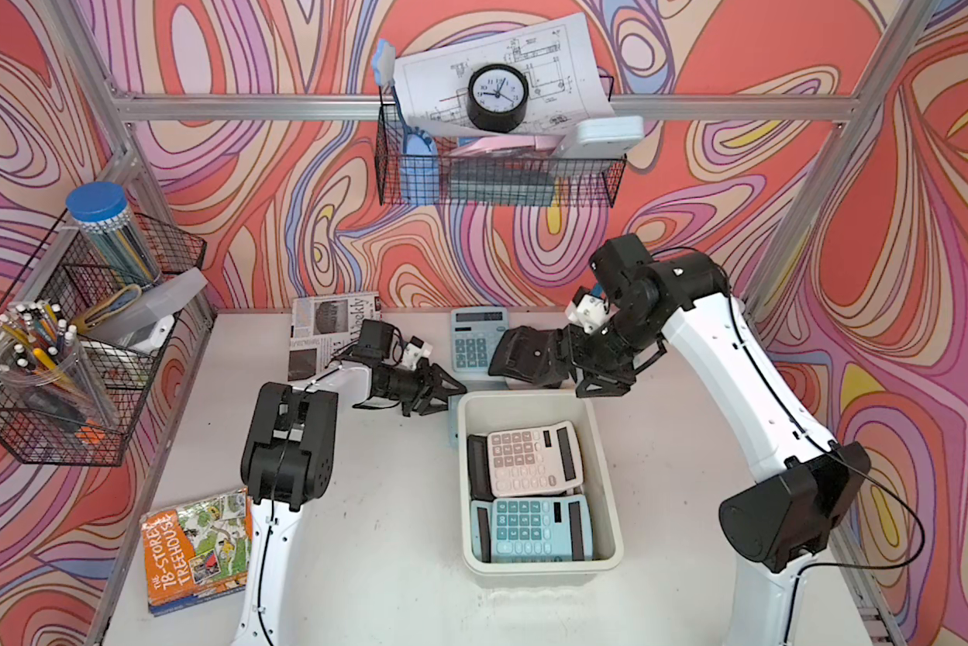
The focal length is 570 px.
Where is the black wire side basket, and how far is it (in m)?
(63, 369), 0.624 m
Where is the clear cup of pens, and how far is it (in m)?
(36, 350), 0.572 m
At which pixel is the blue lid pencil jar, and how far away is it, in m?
(101, 209), 0.703 m
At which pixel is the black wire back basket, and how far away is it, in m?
(412, 171), 0.809 m
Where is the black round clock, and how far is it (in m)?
(498, 94), 0.800 m
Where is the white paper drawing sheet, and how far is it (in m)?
(542, 77), 0.846 m
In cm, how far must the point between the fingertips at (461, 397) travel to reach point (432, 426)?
7.6
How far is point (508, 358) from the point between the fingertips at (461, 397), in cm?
11.7
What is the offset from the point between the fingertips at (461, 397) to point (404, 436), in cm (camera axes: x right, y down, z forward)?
-10.2, 6.8, -2.7
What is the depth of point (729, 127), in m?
0.964
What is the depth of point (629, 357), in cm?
68.7
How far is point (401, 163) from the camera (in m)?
0.802
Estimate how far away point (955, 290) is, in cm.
75.2
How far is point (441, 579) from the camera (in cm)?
87.6
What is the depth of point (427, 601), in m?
0.847
